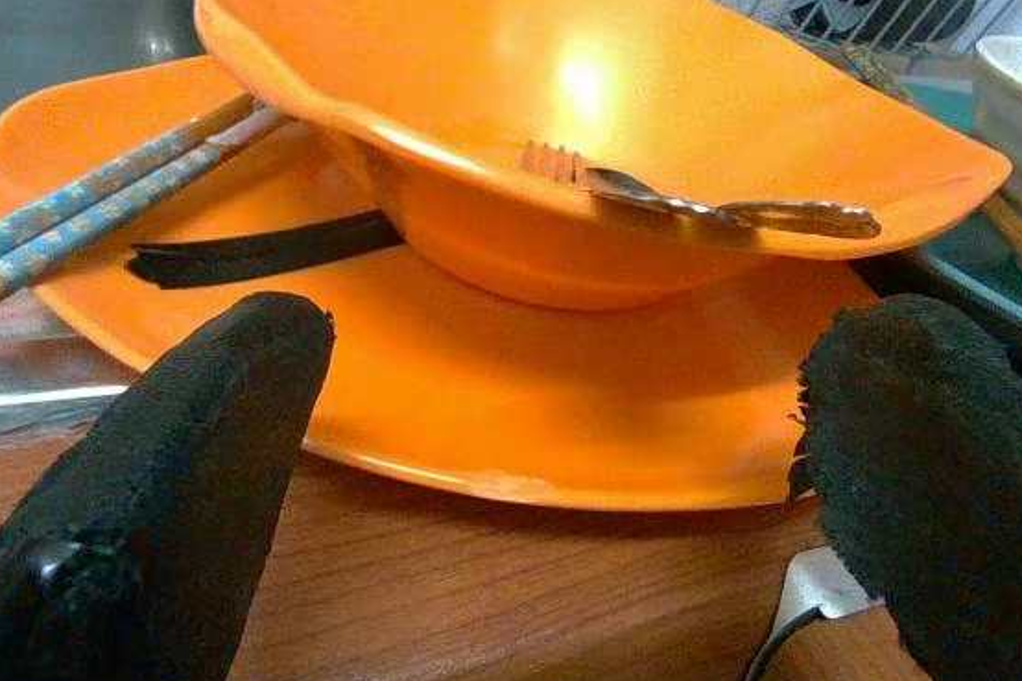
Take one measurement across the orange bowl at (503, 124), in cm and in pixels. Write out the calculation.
Actual size: about 14.6 cm
Edge pixels: (238, 81), (977, 203)
Size in pixels = sqrt((977 - 238)^2 + (203 - 81)^2) = 749 px
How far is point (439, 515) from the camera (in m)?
0.138
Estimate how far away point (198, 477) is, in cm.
6.6
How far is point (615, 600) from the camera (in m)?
0.131
